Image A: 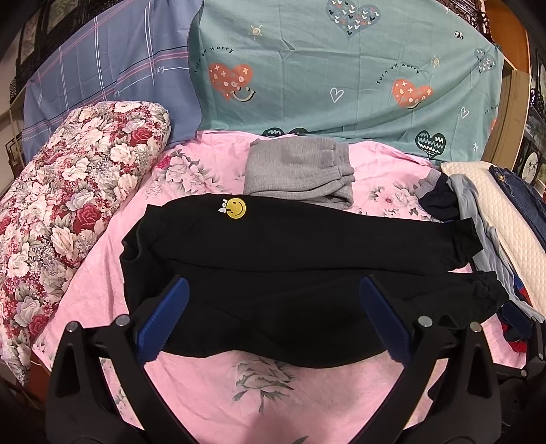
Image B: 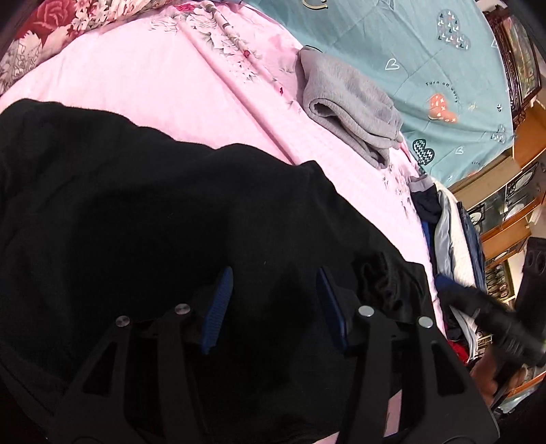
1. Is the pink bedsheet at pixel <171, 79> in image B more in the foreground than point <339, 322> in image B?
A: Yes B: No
B: No
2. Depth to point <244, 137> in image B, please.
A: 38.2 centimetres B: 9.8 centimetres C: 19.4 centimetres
C: 19.4 centimetres
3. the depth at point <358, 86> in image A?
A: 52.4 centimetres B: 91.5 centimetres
A: 52.4 centimetres
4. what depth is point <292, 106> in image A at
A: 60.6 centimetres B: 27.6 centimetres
A: 60.6 centimetres
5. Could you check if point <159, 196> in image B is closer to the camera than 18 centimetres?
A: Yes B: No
A: Yes
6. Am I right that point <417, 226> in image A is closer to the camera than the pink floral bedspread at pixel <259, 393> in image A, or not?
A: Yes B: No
B: No
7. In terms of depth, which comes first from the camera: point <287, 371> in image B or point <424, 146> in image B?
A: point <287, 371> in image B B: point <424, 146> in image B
A: point <287, 371> in image B
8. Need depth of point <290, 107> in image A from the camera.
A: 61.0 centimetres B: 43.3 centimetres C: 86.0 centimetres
A: 61.0 centimetres
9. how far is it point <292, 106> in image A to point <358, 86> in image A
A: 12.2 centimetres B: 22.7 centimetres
B: 22.7 centimetres
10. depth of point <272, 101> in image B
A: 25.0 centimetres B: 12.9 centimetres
A: 25.0 centimetres
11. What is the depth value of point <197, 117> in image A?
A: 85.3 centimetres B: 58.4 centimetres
B: 58.4 centimetres
